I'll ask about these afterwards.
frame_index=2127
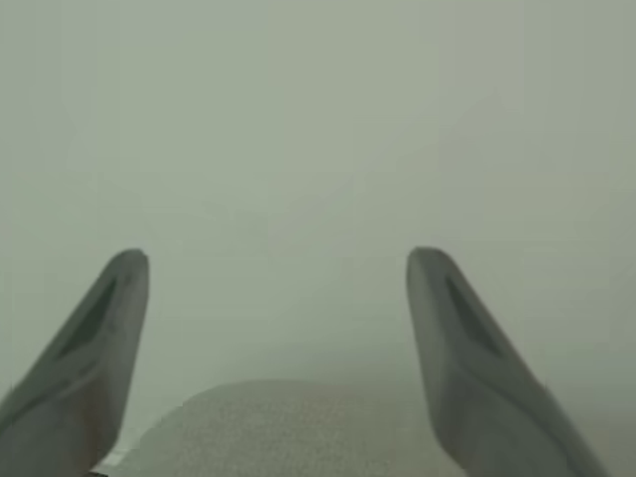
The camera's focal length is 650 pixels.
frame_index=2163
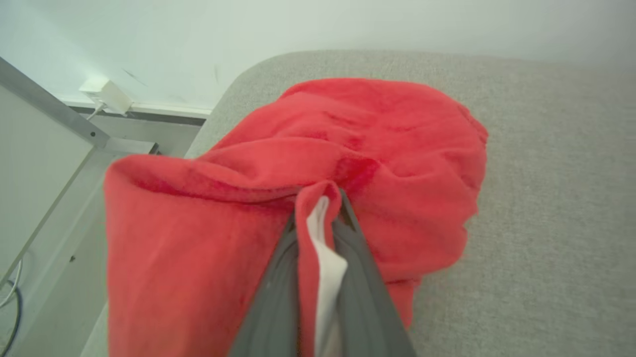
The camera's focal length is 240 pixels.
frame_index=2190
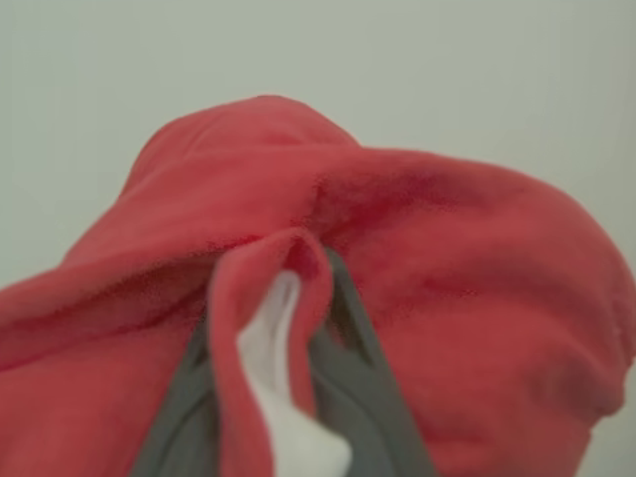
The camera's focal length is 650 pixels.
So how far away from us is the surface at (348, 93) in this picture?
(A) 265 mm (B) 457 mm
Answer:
(B)
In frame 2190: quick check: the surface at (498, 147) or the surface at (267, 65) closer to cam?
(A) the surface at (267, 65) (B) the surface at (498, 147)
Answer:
(A)
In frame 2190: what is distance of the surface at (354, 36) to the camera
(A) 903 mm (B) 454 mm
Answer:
(B)
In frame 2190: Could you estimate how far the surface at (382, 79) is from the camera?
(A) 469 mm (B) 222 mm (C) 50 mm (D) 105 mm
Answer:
(A)
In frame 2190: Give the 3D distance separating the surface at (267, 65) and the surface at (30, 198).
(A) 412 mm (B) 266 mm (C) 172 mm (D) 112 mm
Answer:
(C)
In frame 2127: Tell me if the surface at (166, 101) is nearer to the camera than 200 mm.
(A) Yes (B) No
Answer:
(B)
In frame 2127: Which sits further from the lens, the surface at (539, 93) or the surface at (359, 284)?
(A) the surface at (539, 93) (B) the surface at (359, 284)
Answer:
(B)
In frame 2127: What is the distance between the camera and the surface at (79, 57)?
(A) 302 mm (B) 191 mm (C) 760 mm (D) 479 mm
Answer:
(D)
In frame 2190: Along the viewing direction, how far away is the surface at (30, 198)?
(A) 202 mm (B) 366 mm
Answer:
(B)
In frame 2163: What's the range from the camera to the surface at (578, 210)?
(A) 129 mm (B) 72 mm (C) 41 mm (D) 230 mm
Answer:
(A)
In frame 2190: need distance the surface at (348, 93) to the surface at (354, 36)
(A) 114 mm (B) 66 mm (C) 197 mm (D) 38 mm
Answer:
(D)
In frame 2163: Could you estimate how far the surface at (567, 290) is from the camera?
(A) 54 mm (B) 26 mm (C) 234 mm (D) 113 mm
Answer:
(D)
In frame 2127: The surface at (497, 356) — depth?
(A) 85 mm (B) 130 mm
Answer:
(A)
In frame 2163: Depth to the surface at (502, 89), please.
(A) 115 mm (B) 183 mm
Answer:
(B)
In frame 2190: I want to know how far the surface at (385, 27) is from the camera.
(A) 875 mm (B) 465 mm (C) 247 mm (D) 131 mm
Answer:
(B)
